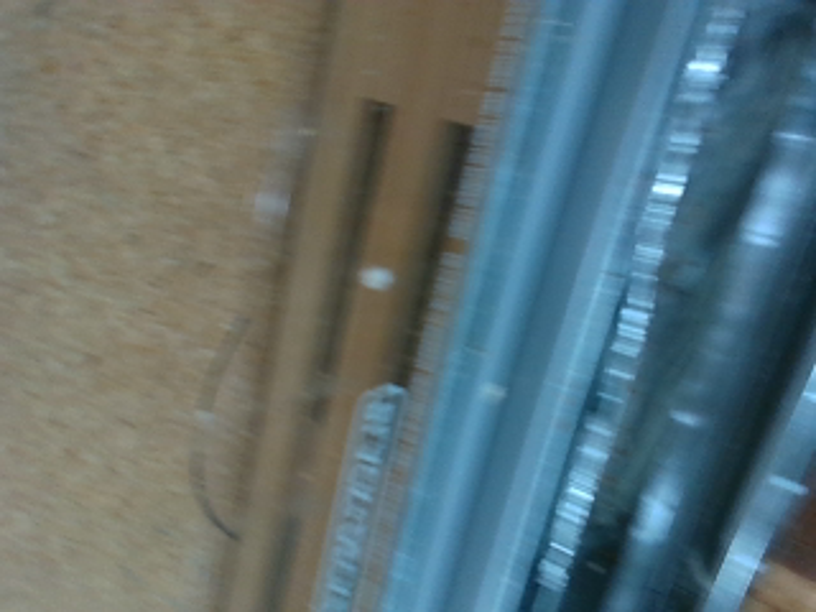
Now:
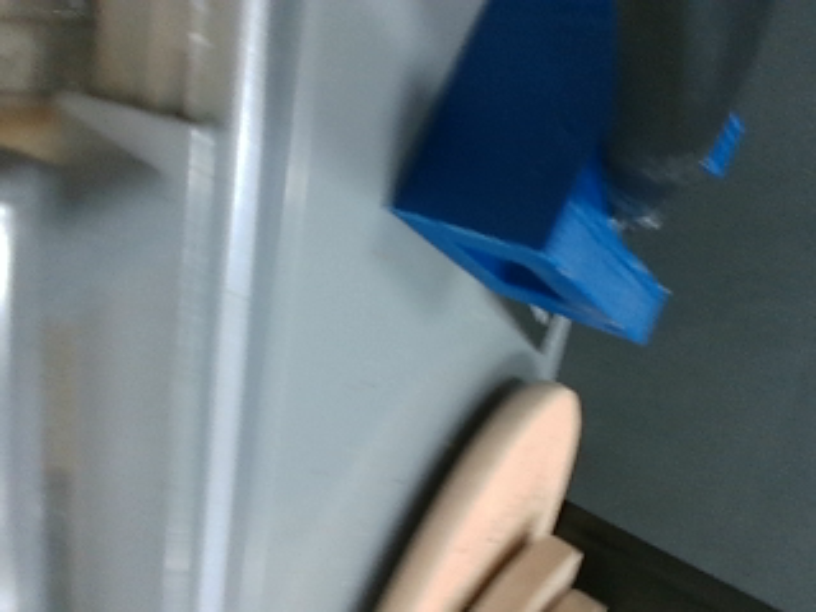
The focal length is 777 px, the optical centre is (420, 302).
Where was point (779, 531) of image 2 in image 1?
out of view
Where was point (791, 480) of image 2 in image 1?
out of view
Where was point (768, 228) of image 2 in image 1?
out of view
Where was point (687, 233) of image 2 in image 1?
out of view
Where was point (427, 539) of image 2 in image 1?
out of view
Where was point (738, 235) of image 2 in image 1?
out of view
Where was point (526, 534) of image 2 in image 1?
out of view
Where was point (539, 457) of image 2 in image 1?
out of view
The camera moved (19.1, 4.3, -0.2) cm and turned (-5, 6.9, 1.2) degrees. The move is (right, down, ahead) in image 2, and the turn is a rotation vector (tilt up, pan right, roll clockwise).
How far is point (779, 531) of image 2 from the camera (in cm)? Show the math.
Same point in image 1: out of view, so can't triangulate
Depth ≈ 41.2 cm
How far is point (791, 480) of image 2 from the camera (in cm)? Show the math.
Same point in image 1: out of view, so can't triangulate
Depth ≈ 40.3 cm
